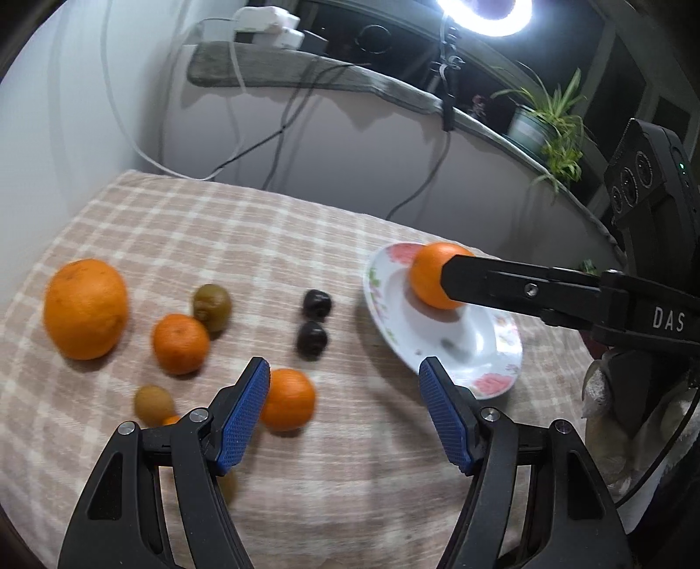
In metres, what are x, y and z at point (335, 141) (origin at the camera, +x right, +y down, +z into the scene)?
(-0.017, -0.259, 0.416)

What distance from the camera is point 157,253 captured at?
202 millimetres

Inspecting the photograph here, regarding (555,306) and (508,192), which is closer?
(555,306)

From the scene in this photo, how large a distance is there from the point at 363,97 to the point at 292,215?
0.828ft

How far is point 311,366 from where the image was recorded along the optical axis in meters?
0.186

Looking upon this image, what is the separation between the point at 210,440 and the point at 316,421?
0.101 metres

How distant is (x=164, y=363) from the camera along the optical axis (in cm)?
13.1

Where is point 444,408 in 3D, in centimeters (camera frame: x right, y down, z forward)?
(3.5, 4.0, 8.3)

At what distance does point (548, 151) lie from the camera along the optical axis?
36.7 cm

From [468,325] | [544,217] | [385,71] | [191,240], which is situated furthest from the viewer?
[544,217]

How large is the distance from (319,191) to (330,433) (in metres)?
0.437

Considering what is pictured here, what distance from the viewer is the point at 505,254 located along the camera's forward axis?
0.632 meters

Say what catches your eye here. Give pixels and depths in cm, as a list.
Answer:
- tangerine [288, 398]: 13.2 cm

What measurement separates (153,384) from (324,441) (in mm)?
116

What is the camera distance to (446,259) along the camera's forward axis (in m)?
0.229

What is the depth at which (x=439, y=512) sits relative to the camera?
0.129m

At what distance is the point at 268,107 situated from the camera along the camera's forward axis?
0.357 m

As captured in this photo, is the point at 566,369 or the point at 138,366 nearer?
the point at 138,366
